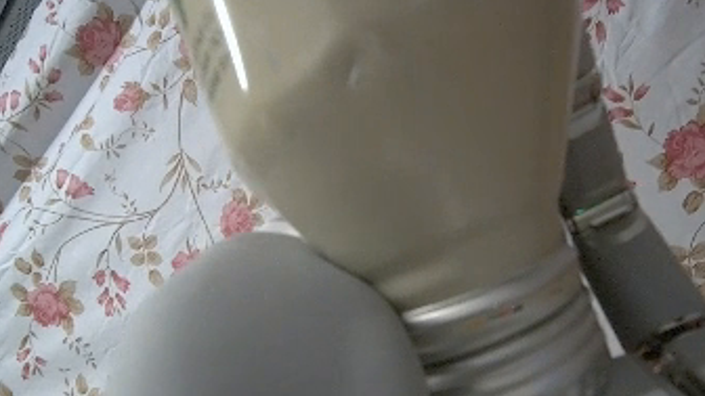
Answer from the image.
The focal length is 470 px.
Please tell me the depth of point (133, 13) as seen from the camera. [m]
The range from the camera to point (133, 13) is 0.672 m.

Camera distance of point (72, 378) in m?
Looking through the camera, point (72, 378) is about 0.621 m away.

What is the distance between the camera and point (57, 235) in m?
The distance between the lens and point (57, 235) is 0.637 m.

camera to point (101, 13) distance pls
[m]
The camera sees point (101, 13) at a depth of 0.665 m.

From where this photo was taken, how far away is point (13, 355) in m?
Point (13, 355) sits 0.640 m from the camera.

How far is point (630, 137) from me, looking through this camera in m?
The camera is separated from point (630, 137) by 0.482 m.

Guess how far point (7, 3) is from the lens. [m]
Point (7, 3) sits 1.389 m from the camera.

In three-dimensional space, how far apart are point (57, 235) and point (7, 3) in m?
Measured point to point, point (57, 235) and point (7, 3) are 1.046 m apart.

